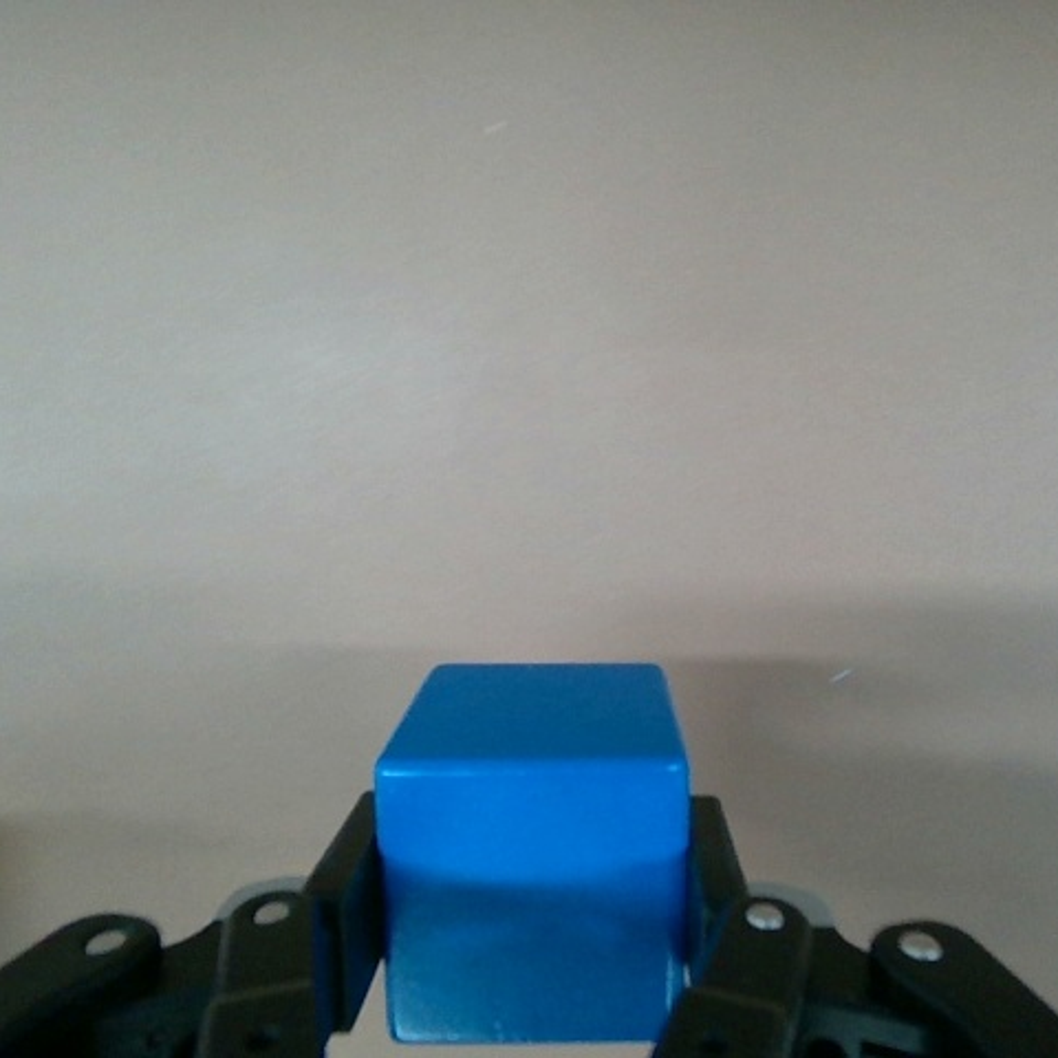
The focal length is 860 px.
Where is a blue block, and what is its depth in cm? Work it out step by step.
Position in the image: (532, 781)
Edge pixels: (383, 855), (687, 851)
Span in the image = sqrt((687 - 383)^2 + (855 - 851)^2) = 304 px
Physical span: about 4.7 cm
Distance from the camera = focal length * physical span / span in the image = 860 * 4.7 / 304 = 13.3 cm
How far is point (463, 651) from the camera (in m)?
0.290
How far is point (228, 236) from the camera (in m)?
0.291
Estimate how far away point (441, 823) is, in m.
0.129
